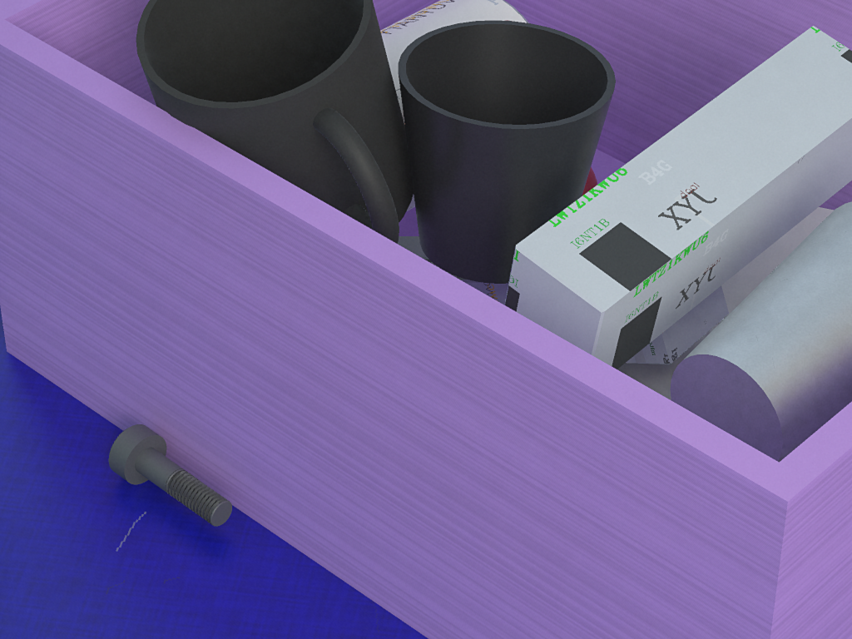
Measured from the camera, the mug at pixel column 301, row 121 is 89.5 cm away.
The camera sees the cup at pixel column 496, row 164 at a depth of 90.5 cm.
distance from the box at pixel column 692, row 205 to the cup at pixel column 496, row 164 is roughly 7.6 cm
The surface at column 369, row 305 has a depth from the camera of 85.6 cm.
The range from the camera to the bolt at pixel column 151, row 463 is 98.8 cm.
